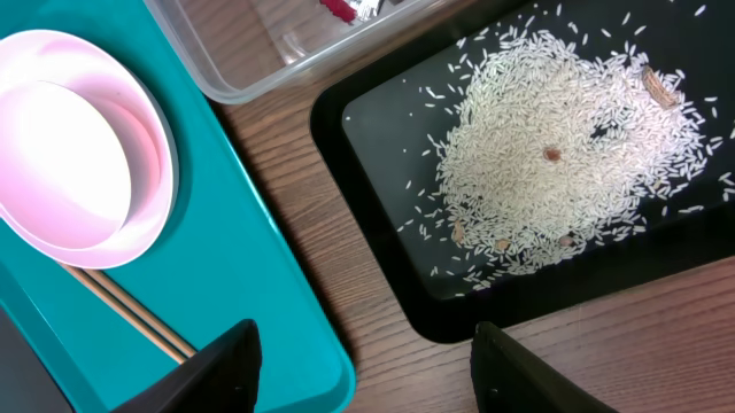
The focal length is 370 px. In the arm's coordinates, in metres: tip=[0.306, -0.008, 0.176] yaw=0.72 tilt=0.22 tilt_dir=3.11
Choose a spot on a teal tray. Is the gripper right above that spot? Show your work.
Teal tray: at (218, 275)
Going straight down, the gripper lands at: (406, 183)
Gap right in the picture ≈ -0.158 m
Gap up in the picture ≈ -0.088 m
Picture right, in the arm's axes = (cos(yaw), sin(yaw)) = (cos(0.72), sin(0.72)) = (0.752, 0.659)
Picture up, in the arm's axes = (-sin(yaw), cos(yaw)) = (-0.659, 0.752)
Move = gap right × picture right + gap up × picture up = -0.158 × (0.752, 0.659) + (-0.088) × (-0.659, 0.752) = (-0.061, -0.170) m
Target = tip + move = (0.306, -0.008) + (-0.061, -0.170) = (0.245, -0.178) m
Length of the move = √((-0.061)² + (-0.170)²) = 0.181 m
Lined up (within 0.02 m)? 0.181 ≥ 0.02, so no
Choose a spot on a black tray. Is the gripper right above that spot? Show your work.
Black tray: at (685, 41)
Going straight down, the gripper lands at: (406, 183)
Gap right in the picture ≈ 0.160 m
Gap up in the picture ≈ 0.093 m
Picture right, in the arm's axes = (cos(yaw), sin(yaw)) = (cos(0.72), sin(0.72)) = (0.752, 0.659)
Picture up, in the arm's axes = (-sin(yaw), cos(yaw)) = (-0.659, 0.752)
Move = gap right × picture right + gap up × picture up = 0.160 × (0.752, 0.659) + 0.093 × (-0.659, 0.752) = (0.059, 0.175) m
Target = tip + move = (0.306, -0.008) + (0.059, 0.175) = (0.365, 0.167) m
Length of the move = √(0.059² + 0.175²) = 0.185 m
Lined up (within 0.02 m)? 0.185 ≥ 0.02, so no
